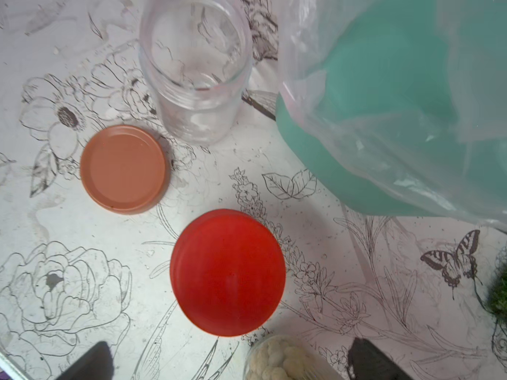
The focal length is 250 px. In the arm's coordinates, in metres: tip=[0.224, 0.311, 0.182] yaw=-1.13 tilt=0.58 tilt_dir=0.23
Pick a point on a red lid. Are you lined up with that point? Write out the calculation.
Red lid: pixel (226, 268)
Spot straight below the gripper: (222, 322)
Offset right in the image ≈ 0.002 m
Offset up in the image ≈ 0.028 m
Image right, in the arm's axes = (cos(yaw), sin(yaw)) = (cos(-1.13), sin(-1.13)) = (0.427, -0.904)
Image up, in the arm's axes = (-sin(yaw), cos(yaw)) = (0.904, 0.427)
Move = offset right × image right + offset up × image up = 0.002 × (0.427, -0.904) + 0.028 × (0.904, 0.427) = (0.026, 0.010) m
Goal = tip + move = (0.224, 0.311) + (0.026, 0.010) = (0.250, 0.321) m
Distance to move = √(0.026² + 0.010²) = 0.028 m
Lined up (within 0.02 m)? 0.028 ≥ 0.02, so no
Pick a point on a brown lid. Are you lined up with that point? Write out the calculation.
Brown lid: pixel (124, 161)
Spot straight below the gripper: (222, 322)
Offset right in the image ≈ -0.088 m
Offset up in the image ≈ 0.114 m
Image right, in the arm's axes = (cos(yaw), sin(yaw)) = (cos(-1.13), sin(-1.13)) = (0.427, -0.904)
Image up, in the arm's axes = (-sin(yaw), cos(yaw)) = (0.904, 0.427)
Move = offset right × image right + offset up × image up = -0.088 × (0.427, -0.904) + 0.114 × (0.904, 0.427) = (0.065, 0.128) m
Goal = tip + move = (0.224, 0.311) + (0.065, 0.128) = (0.289, 0.439) m
Distance to move = √(0.065² + 0.128²) = 0.144 m
Lined up (within 0.02 m)? 0.144 ≥ 0.02, so no
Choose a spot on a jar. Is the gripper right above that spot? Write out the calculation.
Jar: pixel (194, 34)
Spot straight below the gripper: (222, 322)
Offset right in the image ≈ -0.019 m
Offset up in the image ≈ 0.187 m
Image right, in the arm's axes = (cos(yaw), sin(yaw)) = (cos(-1.13), sin(-1.13)) = (0.427, -0.904)
Image up, in the arm's axes = (-sin(yaw), cos(yaw)) = (0.904, 0.427)
Move = offset right × image right + offset up × image up = -0.019 × (0.427, -0.904) + 0.187 × (0.904, 0.427) = (0.161, 0.097) m
Goal = tip + move = (0.224, 0.311) + (0.161, 0.097) = (0.385, 0.408) m
Distance to move = √(0.161² + 0.097²) = 0.188 m
Lined up (within 0.02 m)? 0.188 ≥ 0.02, so no
